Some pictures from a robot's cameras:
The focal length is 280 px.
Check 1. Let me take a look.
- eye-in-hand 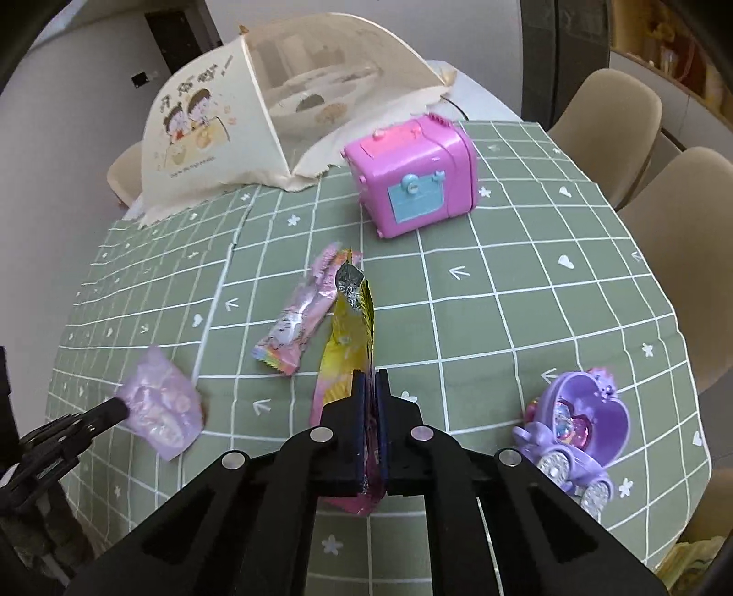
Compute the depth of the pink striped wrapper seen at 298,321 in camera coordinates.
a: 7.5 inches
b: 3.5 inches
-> a
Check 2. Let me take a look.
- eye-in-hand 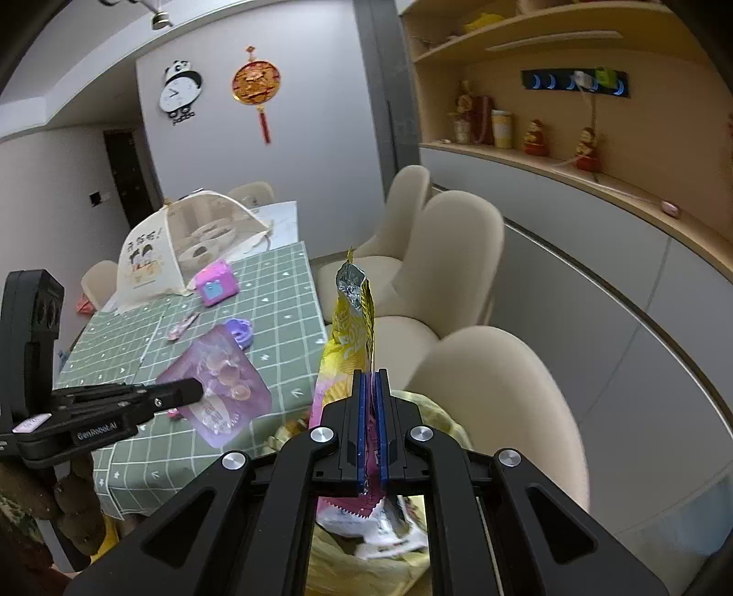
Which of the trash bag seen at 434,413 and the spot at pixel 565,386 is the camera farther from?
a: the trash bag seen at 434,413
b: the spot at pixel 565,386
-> b
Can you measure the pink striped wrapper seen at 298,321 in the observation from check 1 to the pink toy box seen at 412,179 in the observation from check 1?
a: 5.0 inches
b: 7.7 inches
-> a
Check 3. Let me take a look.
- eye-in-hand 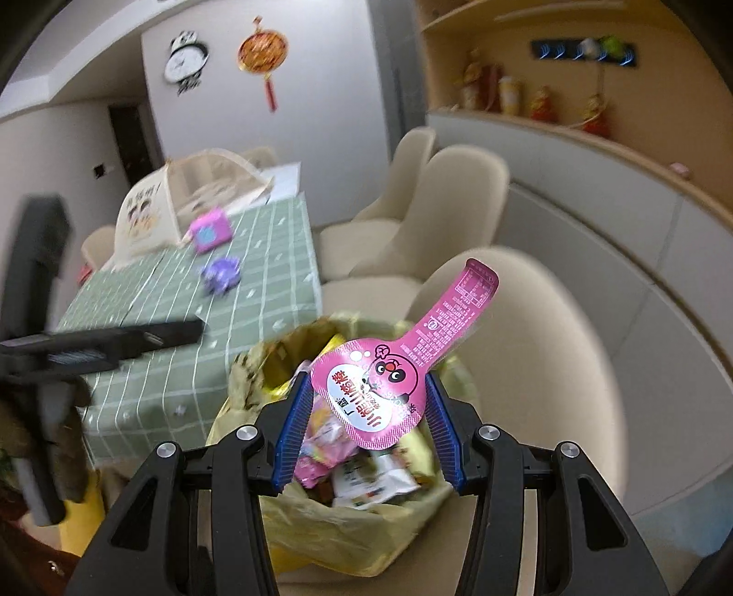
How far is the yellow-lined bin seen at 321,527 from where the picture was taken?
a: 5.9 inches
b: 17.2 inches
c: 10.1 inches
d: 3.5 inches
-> a
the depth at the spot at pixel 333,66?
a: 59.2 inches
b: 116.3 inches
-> a
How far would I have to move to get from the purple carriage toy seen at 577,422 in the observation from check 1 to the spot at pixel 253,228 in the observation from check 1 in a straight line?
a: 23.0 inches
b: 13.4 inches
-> b
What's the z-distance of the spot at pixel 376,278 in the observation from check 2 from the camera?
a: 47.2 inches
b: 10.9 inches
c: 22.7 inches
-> a
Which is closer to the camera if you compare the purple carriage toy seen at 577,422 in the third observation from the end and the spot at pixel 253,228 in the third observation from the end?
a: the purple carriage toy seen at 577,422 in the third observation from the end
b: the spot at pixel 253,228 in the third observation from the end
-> a
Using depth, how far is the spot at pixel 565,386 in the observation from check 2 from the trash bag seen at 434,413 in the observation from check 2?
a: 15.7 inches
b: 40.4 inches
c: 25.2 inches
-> c
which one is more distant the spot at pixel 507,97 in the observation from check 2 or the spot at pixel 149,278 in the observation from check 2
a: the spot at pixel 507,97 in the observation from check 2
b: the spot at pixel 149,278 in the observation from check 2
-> a
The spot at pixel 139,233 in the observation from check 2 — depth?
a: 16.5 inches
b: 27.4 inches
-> b
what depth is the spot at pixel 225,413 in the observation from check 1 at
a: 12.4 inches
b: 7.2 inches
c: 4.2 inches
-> b
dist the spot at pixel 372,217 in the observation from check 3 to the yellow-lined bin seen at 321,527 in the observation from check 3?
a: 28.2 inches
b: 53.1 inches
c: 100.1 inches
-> b
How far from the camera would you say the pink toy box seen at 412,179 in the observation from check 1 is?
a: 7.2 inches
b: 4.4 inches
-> a
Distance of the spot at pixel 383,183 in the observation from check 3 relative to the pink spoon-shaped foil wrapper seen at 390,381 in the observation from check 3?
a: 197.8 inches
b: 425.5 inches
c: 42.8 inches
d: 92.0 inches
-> d
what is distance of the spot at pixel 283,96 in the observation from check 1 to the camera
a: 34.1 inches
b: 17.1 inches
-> b
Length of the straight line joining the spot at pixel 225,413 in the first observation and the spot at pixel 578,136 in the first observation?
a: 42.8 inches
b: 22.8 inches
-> a
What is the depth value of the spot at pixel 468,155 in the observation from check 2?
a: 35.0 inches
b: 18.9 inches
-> a
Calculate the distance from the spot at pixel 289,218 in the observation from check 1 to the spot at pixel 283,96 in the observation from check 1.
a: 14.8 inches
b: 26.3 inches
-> a
